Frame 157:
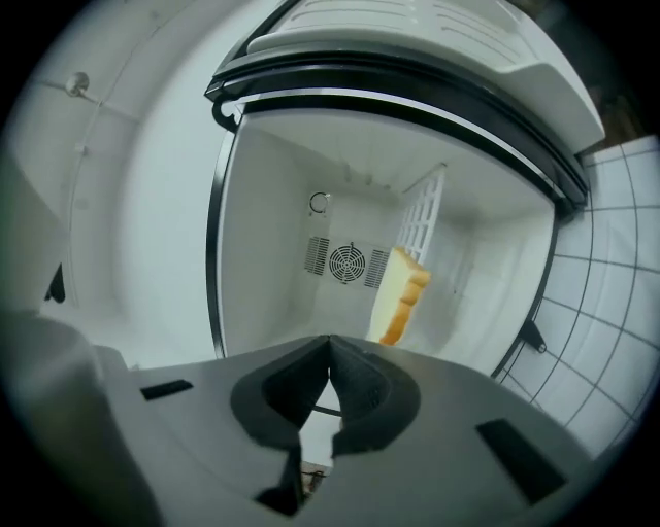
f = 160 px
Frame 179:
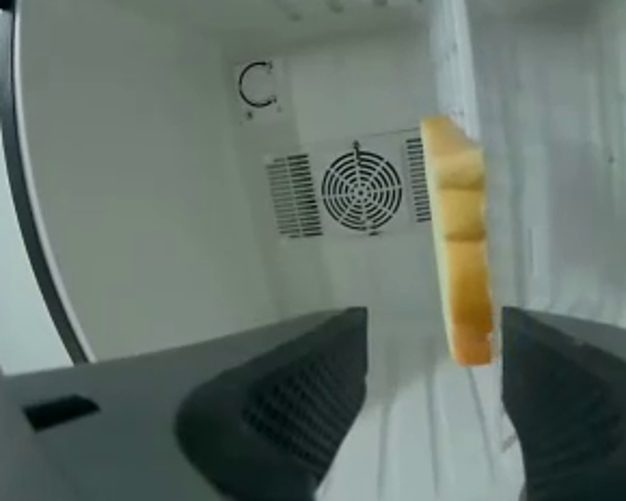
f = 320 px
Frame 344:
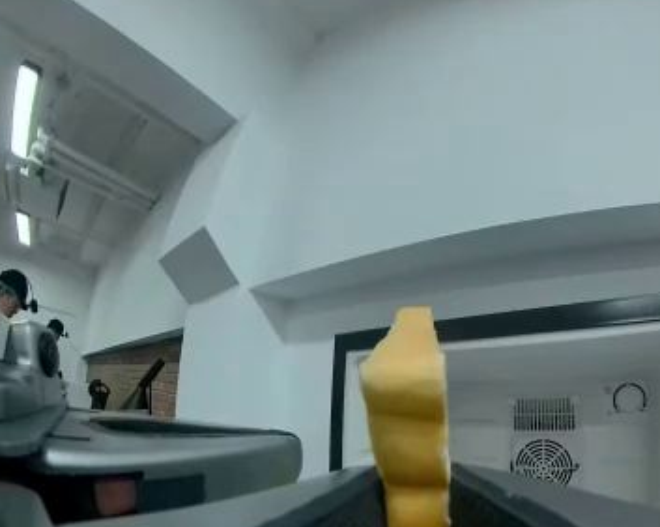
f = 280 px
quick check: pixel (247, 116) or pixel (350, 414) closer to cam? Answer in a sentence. Checking pixel (247, 116) against pixel (350, 414), the one with less depth is pixel (350, 414).
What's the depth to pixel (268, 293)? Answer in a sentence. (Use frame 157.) From where the picture was taken, pixel (268, 293) is about 29 centimetres away.
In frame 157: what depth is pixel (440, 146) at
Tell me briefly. Judging by eye, pixel (440, 146) is 11 centimetres from the camera.
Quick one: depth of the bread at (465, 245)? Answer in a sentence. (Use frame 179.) The bread at (465, 245) appears at a camera distance of 12 centimetres.
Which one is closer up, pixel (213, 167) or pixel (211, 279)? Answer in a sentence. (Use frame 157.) Comparing pixel (213, 167) and pixel (211, 279), the smaller distance from the camera belongs to pixel (211, 279).
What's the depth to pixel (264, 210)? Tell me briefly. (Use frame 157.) Looking through the camera, pixel (264, 210) is about 21 centimetres away.
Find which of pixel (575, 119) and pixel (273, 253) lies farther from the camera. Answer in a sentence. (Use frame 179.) As for pixel (575, 119) and pixel (273, 253), the farther away is pixel (273, 253).
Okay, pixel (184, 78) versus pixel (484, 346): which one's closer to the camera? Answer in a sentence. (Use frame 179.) Of pixel (184, 78) and pixel (484, 346), the lower depth value goes to pixel (484, 346).
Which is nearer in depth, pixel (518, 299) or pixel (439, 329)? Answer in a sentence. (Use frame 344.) Between pixel (518, 299) and pixel (439, 329), the one that comes first in depth is pixel (439, 329).
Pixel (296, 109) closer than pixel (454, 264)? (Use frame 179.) no
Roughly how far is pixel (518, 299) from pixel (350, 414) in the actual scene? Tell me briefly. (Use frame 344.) As the crow flies, pixel (518, 299) to pixel (350, 414) is 45 centimetres.
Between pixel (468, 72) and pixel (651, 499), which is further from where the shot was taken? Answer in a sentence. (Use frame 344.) When pixel (651, 499) and pixel (468, 72) are compared by camera distance, the farther is pixel (468, 72).
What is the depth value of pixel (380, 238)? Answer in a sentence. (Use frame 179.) Relative to the camera, pixel (380, 238) sits at a depth of 33 centimetres.
